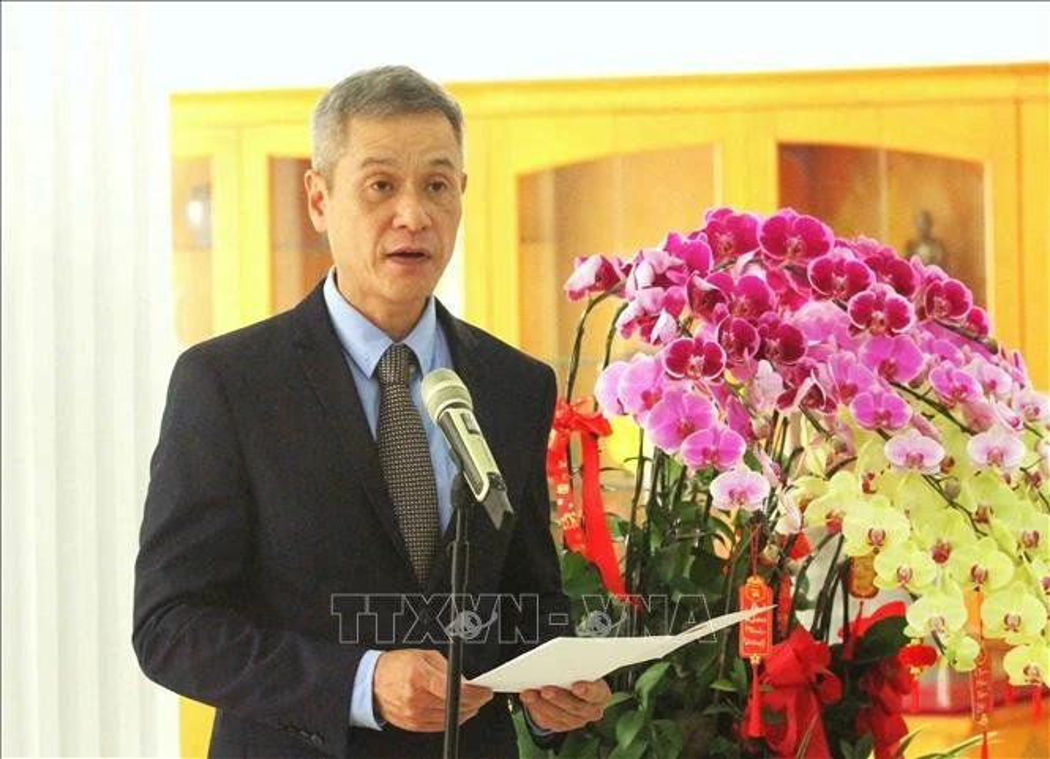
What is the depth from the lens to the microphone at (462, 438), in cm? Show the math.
Opposite edges: (429, 372), (504, 523)
True size across the line of sight ≈ 15.5 cm
Size in the image = √((504 - 429)² + (523 - 372)²) = 169 px
Focal length ≈ 6240 px
Depth = focal length × true size / size in the image = 6240 × 15.5 / 169 = 572.3 cm
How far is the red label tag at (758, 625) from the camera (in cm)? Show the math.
Opposite edges: (756, 575), (756, 660)
True size across the line of sight ≈ 8.4 cm
Size in the image = 660 - 575 = 85 px
Depth = focal length × true size / size in the image = 6240 × 8.4 / 85 = 616.7 cm
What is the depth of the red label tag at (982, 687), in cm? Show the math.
Opposite edges: (982, 642), (982, 732)
True size across the line of sight ≈ 8.9 cm
Size in the image = 732 - 642 = 90 px
Depth = focal length × true size / size in the image = 6240 × 8.9 / 90 = 617.1 cm
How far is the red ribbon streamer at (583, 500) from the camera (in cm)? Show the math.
Opposite edges: (591, 411), (610, 594)
True size across the line of sight ≈ 18.6 cm
Size in the image = √((610 - 591)² + (594 - 411)²) = 184 px
Depth = focal length × true size / size in the image = 6240 × 18.6 / 184 = 630.8 cm
